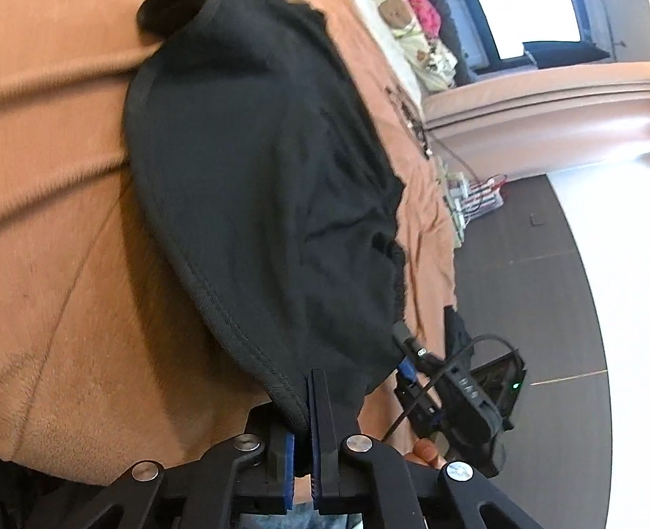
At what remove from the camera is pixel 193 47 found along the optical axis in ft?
0.464

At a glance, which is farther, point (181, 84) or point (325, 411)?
point (181, 84)

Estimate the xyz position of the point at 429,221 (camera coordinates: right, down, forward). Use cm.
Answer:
(22.6, -9.6, 68.0)

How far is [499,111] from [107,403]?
1.898 m

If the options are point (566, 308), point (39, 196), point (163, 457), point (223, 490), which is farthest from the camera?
point (566, 308)

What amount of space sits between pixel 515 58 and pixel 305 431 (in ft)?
9.454

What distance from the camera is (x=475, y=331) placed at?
5.038ft

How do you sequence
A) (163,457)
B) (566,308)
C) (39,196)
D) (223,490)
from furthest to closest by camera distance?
(566,308), (163,457), (39,196), (223,490)

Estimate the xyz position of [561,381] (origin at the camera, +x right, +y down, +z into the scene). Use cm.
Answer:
(115.0, 52.1, 117.6)

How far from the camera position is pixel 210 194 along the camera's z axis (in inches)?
5.74

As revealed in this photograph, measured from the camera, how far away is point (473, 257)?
68.78 inches

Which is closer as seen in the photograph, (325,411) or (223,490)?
(223,490)

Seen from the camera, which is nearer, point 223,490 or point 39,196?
point 223,490

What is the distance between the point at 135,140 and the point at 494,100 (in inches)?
69.90

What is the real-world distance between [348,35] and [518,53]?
92.49 inches

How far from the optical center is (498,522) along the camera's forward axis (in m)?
0.045

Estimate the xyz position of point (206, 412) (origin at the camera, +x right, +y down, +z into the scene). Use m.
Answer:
(-0.053, 0.067, 0.129)

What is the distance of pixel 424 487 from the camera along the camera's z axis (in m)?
0.060

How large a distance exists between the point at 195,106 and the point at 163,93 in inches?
0.79

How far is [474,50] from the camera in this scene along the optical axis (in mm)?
1938

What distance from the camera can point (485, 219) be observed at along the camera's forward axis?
71.98 inches

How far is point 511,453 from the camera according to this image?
3.679ft

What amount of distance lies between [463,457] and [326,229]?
0.203 metres
